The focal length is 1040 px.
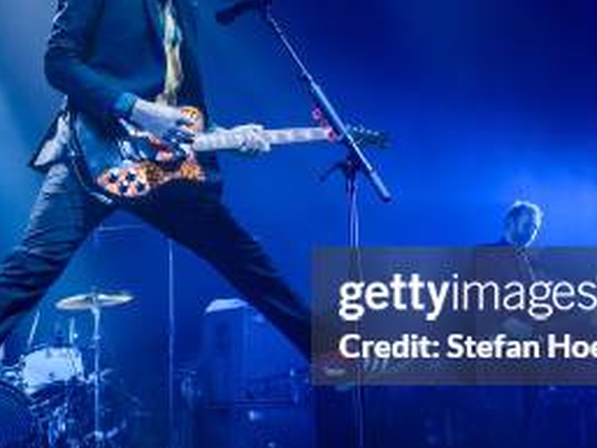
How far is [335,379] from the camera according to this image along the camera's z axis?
13.0ft

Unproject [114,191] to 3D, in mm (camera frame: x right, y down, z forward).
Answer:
(-589, -104, 3297)

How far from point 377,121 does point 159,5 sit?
26.3ft

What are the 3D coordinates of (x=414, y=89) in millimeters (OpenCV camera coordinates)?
(1260, -1483, 11538)

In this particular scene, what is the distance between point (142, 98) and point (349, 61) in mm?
8008

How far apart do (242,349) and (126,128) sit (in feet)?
19.2

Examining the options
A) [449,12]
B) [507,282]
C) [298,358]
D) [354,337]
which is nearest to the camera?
[354,337]

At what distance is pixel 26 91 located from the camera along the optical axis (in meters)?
9.76

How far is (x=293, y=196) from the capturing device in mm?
11293

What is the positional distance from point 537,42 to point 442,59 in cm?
107

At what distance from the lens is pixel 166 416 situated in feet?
31.7

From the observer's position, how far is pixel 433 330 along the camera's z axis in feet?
33.2

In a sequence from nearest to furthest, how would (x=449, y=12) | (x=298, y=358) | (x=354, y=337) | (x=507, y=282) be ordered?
(x=354, y=337) < (x=507, y=282) < (x=298, y=358) < (x=449, y=12)

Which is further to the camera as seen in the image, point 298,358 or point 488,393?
point 298,358

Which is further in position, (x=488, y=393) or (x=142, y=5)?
(x=488, y=393)

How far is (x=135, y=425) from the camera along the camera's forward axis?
31.1 ft

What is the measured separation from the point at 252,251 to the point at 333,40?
26.0 ft

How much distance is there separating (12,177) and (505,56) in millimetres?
5544

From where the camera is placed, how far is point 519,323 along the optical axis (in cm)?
720

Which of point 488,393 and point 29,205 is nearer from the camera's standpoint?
point 488,393

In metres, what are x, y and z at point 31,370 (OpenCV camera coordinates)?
(-2.04, 1.12, 7.85)

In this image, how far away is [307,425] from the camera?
360 inches

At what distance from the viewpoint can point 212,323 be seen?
30.9ft
